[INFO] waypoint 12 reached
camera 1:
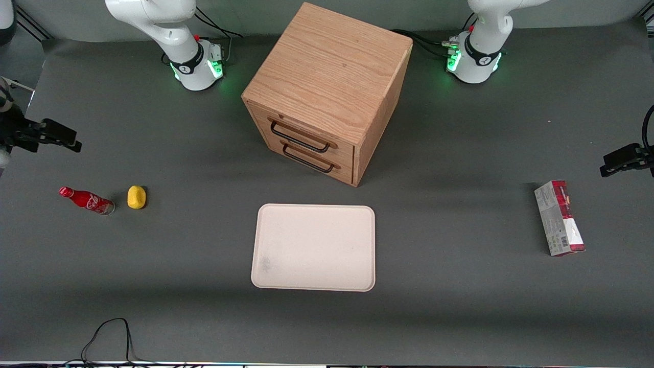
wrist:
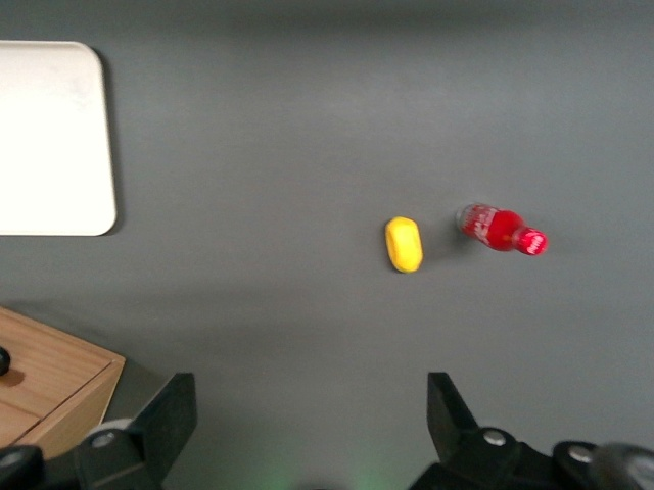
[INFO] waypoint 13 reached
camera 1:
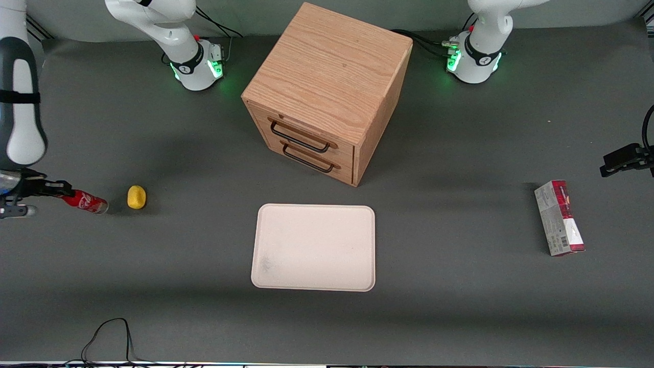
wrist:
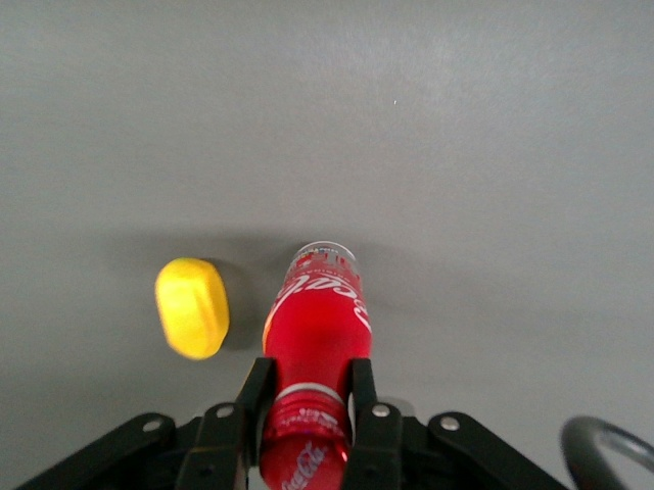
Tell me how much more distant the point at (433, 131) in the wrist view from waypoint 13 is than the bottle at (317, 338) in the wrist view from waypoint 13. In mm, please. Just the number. 154
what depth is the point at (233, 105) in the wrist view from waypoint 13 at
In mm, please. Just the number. 292
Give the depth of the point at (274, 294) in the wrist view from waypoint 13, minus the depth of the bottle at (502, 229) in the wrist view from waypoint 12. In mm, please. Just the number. -126
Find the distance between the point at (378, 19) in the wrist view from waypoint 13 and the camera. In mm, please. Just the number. 279
